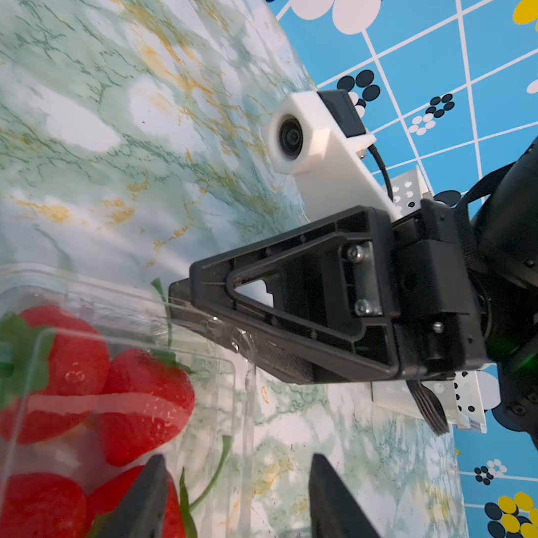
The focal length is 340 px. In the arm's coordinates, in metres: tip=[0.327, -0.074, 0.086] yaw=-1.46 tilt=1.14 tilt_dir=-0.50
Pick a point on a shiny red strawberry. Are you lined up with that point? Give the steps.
Shiny red strawberry: at (130, 435)
Spot straight below the gripper: (114, 460)
Error right in the picture ≈ 0.001 m
Error up in the picture ≈ 0.008 m
Picture right, in the arm's axes = (cos(yaw), sin(yaw)) = (cos(-1.46), sin(-1.46)) = (0.111, -0.994)
Picture up, in the arm's axes = (-sin(yaw), cos(yaw)) = (0.994, 0.111)
Move = error right * picture right + error up * picture up = 0.001 * (0.111, -0.994) + 0.008 * (0.994, 0.111) = (0.008, 0.000) m
Target = tip + move = (0.327, -0.074) + (0.008, 0.000) = (0.335, -0.074) m
Distance to move = sqrt(0.008^2 + 0.000^2) = 0.008 m
Lined up (within 0.02 m)? 0.008 < 0.02, so yes
